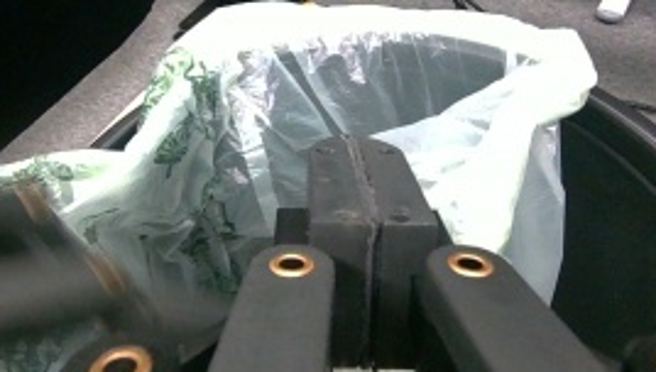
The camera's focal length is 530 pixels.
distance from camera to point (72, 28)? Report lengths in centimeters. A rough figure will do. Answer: Roughly 117 centimeters from the viewpoint.
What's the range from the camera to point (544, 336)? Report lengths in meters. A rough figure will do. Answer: Roughly 0.06 meters from the viewpoint.
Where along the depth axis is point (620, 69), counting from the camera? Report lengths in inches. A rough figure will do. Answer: Approximately 54 inches.
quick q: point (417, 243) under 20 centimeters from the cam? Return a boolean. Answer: True
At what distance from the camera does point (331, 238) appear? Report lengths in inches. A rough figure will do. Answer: It's about 3 inches away.
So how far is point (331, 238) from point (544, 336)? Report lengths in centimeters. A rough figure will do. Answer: approx 3 centimeters
